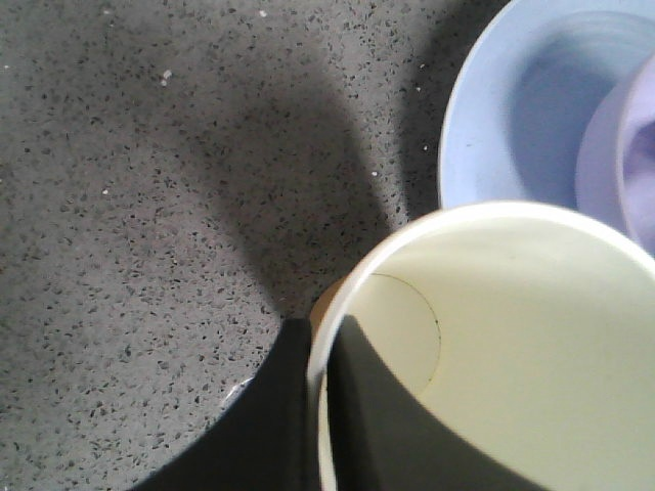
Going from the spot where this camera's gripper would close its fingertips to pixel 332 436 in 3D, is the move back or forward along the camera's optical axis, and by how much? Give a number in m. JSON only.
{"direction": "back", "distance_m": 0.022}

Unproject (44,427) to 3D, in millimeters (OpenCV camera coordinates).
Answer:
(-109, 82, 204)

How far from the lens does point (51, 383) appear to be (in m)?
0.206

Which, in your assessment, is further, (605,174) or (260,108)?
(260,108)

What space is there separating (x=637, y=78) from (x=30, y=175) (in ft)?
0.823

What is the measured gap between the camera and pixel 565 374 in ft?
0.455

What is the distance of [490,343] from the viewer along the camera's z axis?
0.164 meters

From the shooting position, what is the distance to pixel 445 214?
0.337 ft

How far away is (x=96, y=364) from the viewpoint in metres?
0.210

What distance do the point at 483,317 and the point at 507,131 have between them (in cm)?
11.6

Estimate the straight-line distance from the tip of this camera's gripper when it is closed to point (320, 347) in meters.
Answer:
0.024

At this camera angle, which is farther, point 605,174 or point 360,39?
point 360,39

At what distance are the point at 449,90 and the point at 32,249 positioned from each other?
204mm

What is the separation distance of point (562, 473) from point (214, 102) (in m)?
0.190

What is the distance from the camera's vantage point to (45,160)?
0.706 ft

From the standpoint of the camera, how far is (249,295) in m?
0.224

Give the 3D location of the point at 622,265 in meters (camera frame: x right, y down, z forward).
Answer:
(0.069, 0.009, 0.114)

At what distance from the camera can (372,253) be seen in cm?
9.9

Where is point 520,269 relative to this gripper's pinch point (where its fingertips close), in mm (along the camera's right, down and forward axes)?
(56, -17, 19)

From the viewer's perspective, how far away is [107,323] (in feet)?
0.697

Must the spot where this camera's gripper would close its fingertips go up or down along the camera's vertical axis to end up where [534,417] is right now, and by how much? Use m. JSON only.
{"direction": "down", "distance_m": 0.024}

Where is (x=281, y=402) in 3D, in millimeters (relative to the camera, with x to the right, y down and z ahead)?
(-5, 28, 80)

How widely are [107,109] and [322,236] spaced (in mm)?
110

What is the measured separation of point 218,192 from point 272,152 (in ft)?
0.102
